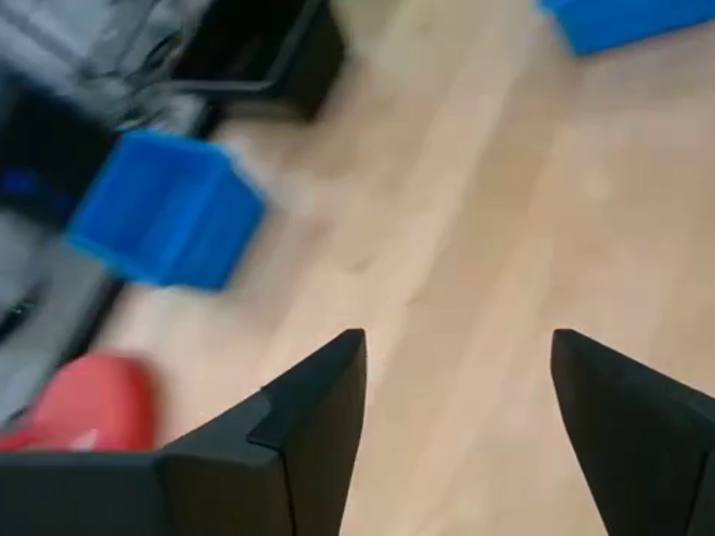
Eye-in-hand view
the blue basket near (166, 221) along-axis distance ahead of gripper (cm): 35
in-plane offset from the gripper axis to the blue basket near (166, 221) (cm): left: 25, then down: 6
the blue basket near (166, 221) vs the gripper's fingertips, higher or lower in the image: higher
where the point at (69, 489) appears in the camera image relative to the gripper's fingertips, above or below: below
